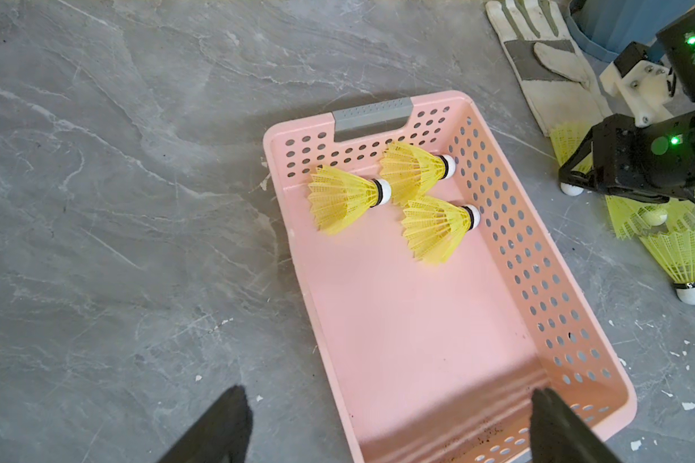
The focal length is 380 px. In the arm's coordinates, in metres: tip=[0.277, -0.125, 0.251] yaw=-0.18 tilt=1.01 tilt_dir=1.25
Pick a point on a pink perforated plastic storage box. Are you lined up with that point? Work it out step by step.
Pink perforated plastic storage box: pixel (442, 342)
Going straight down, the gripper lands at: (314, 422)
Offset right in the picture ≈ 0.112 m
Offset up in the picture ≈ 0.060 m
Picture right, in the arm's axes = (cos(yaw), sin(yaw)) = (cos(-0.18), sin(-0.18)) = (0.984, -0.179)
Picture up, in the arm's axes = (-sin(yaw), cos(yaw)) = (0.179, 0.984)
Move = offset right × picture right + offset up × picture up = 0.112 × (0.984, -0.179) + 0.060 × (0.179, 0.984) = (0.121, 0.039) m
Target = tip + move = (0.277, -0.125) + (0.121, 0.039) = (0.398, -0.086) m
Length of the move = √(0.121² + 0.039²) = 0.127 m
Lined up (within 0.02 m)? 0.127 ≥ 0.02, so no
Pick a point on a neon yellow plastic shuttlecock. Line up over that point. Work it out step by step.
Neon yellow plastic shuttlecock: pixel (344, 194)
Going straight down, the gripper lands at: (314, 422)
Offset right in the picture ≈ 0.008 m
Offset up in the picture ≈ 0.167 m
Picture right, in the arm's axes = (cos(yaw), sin(yaw)) = (cos(-0.18), sin(-0.18)) = (0.984, -0.179)
Picture up, in the arm's axes = (-sin(yaw), cos(yaw)) = (0.179, 0.984)
Move = offset right × picture right + offset up × picture up = 0.008 × (0.984, -0.179) + 0.167 × (0.179, 0.984) = (0.038, 0.163) m
Target = tip + move = (0.277, -0.125) + (0.038, 0.163) = (0.315, 0.038) m
Length of the move = √(0.038² + 0.163²) = 0.167 m
Lined up before the move (within 0.02 m)? 0.167 ≥ 0.02, so no
